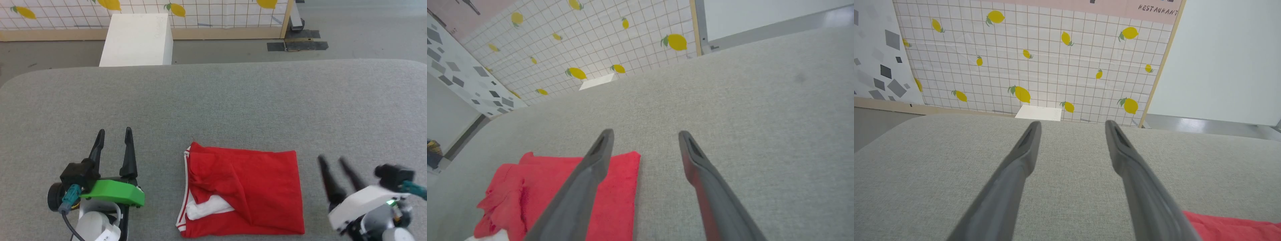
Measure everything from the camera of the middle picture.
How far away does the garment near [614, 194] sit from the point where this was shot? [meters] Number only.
0.184
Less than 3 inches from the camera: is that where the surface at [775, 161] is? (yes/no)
No
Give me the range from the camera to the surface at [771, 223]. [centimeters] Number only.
13.1
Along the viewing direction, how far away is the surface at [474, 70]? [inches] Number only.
41.2
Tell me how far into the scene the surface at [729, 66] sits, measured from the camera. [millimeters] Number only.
284
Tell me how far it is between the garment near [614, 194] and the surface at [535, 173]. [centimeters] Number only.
13.6
